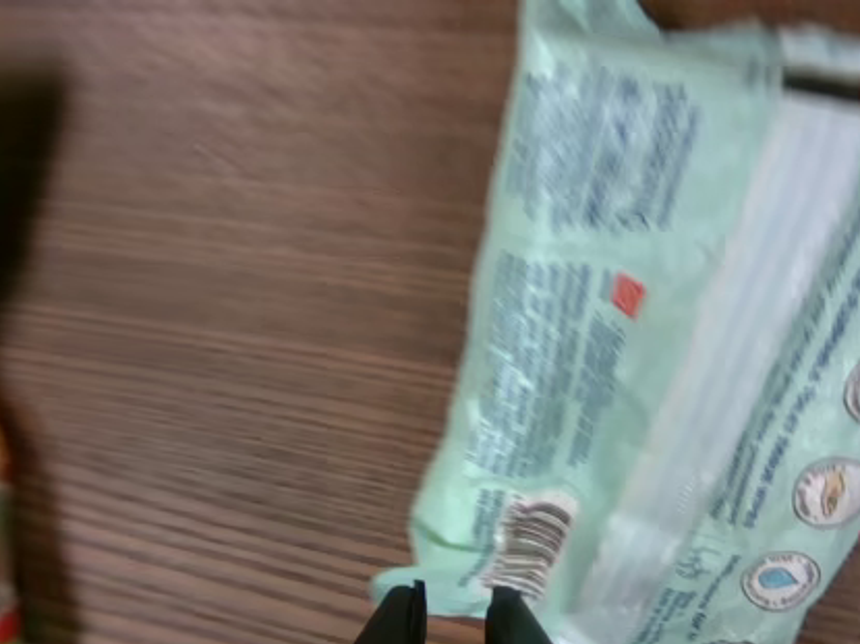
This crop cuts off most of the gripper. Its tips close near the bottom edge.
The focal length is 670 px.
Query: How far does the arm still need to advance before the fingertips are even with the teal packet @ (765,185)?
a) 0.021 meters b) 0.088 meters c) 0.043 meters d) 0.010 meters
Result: a)
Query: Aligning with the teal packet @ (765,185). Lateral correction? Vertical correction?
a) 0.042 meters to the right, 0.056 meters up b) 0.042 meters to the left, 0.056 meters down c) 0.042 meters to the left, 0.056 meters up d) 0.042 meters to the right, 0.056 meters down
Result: a)
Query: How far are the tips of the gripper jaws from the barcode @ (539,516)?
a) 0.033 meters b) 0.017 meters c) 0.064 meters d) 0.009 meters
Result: a)
